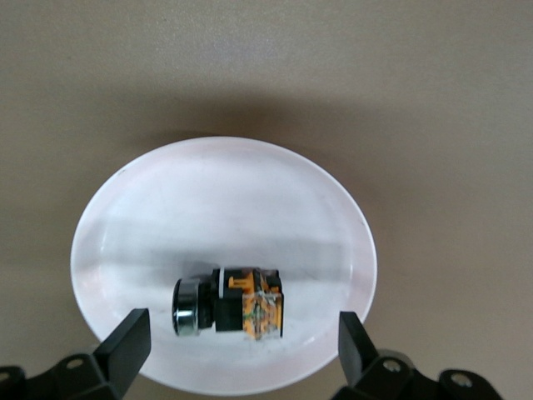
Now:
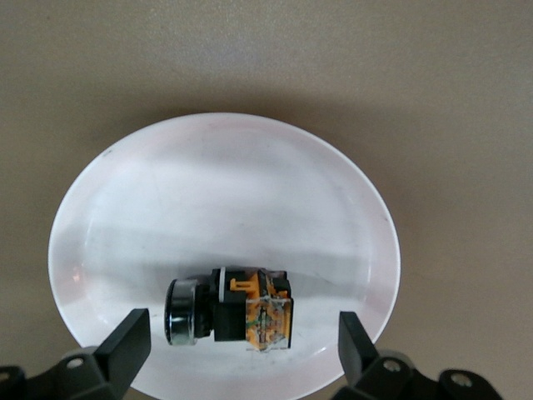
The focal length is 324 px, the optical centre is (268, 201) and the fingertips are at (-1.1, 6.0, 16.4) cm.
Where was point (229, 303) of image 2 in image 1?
[227, 299]
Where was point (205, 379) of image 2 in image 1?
[207, 367]
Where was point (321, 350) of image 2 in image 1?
[311, 340]
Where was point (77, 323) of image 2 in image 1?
[93, 317]
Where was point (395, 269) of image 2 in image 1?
[372, 266]
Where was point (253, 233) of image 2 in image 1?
[248, 236]
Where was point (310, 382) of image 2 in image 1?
[302, 369]
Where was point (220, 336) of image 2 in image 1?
[220, 327]
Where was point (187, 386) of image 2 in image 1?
[192, 373]
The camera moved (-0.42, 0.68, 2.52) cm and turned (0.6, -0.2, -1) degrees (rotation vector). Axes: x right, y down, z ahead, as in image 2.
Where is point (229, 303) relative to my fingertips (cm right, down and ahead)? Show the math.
Same point in image 1: (227, 299)
Lens distortion: small
With the camera's turn undone = (227, 299) rotated by (-0.6, 0.2, 1) degrees = (226, 302)
Disparity in x = 226 - 229 = -3 px, too small to triangulate
Estimated depth ≈ 16.3 cm
Right of the camera = (x - centre x) × depth / focal length = (229 - 268) × 16.3 / 324 = -2.0 cm
Down from the camera = (y - centre y) × depth / focal length = (303 - 201) × 16.3 / 324 = 5.1 cm
From the fingertips = (right, down, depth) - fingertips = (-2.0, 5.1, 16.3) - (-1.1, 6.0, 16.4) = (-0.9, -0.9, -0.1) cm
Would the fingertips close on that exact spot? yes
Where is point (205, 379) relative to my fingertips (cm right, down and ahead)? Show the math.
Same point in image 1: (207, 367)
Lens distortion: small
With the camera's turn undone = (207, 367) rotated by (-0.6, 0.2, 1) degrees = (205, 370)
Disparity in y = 370 - 379 = -9 px, too small to triangulate
Estimated depth ≈ 21.1 cm
Right of the camera ≈ -4.2 cm
Down from the camera ≈ 11.8 cm
From the fingertips = (right, down, depth) - fingertips = (-4.2, 11.8, 21.1) - (-1.1, 6.0, 16.4) = (-3.1, 5.8, 4.7) cm
Would the fingertips close on that exact spot? no
